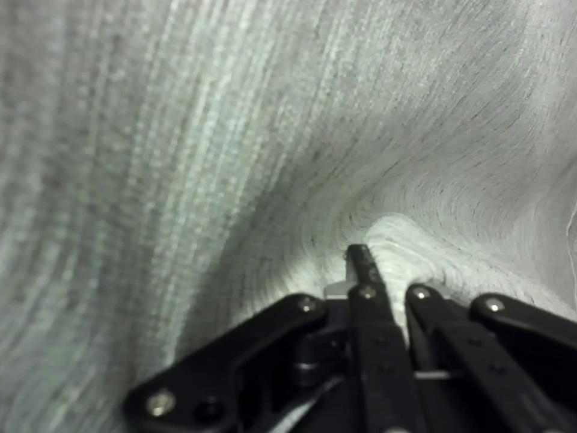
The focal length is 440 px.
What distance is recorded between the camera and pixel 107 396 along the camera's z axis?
93mm

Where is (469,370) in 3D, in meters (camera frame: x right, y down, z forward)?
(0.036, 0.031, 0.088)

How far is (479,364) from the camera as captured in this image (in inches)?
3.53

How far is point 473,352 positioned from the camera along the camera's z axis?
9.4 cm

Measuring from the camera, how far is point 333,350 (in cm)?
12.3

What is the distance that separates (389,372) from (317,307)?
0.114ft

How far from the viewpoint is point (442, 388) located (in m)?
0.092

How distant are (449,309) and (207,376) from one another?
0.067 metres

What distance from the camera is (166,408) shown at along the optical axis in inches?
3.33

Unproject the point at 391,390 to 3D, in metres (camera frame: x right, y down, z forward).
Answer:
(0.019, 0.032, 0.081)

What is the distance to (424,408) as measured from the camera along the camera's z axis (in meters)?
0.084

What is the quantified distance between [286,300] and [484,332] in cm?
5.0

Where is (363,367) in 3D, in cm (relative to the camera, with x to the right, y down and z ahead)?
(1.5, 3.1, 8.9)

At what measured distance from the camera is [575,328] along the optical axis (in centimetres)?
11.0

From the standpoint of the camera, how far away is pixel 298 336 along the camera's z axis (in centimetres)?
11.3
